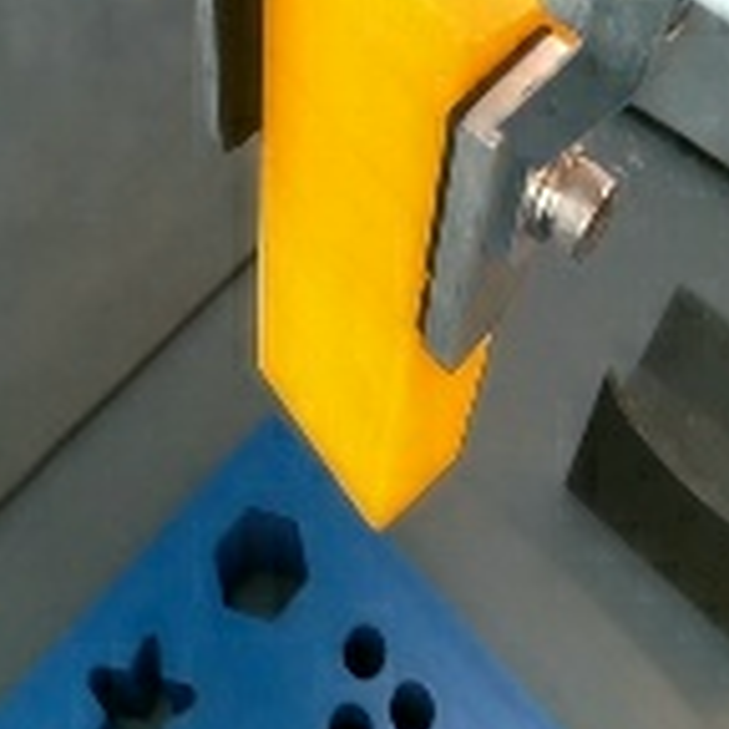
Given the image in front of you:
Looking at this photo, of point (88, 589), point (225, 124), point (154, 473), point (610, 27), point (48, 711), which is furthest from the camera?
point (154, 473)

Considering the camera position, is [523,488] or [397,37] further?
[523,488]

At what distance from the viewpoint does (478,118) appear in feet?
0.37

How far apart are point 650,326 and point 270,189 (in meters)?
0.38

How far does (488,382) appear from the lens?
1.524ft

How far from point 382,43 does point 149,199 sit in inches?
13.73

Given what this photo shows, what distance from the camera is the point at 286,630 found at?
1.107 feet

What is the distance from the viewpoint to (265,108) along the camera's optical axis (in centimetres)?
15.7

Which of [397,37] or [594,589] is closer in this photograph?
[397,37]

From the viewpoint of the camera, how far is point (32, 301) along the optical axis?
41.1 cm

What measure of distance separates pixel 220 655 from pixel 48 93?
24.4cm

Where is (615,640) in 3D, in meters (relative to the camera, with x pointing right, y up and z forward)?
(0.122, -0.101, 0.398)

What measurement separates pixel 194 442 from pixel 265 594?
0.08 metres

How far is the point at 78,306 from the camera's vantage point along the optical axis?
42.6 centimetres

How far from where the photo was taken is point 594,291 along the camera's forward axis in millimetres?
502

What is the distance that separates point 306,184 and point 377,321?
0.03 m

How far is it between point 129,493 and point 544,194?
1.132 feet

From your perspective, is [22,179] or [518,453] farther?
[518,453]

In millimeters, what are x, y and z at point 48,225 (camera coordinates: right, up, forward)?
(-171, 56, 415)

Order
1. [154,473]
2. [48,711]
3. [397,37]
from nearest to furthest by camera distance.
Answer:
1. [397,37]
2. [48,711]
3. [154,473]

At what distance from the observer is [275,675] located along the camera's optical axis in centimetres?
32.8

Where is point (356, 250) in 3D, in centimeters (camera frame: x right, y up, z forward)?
(-0.2, 1.6, 15.2)

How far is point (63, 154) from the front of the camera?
0.42 meters
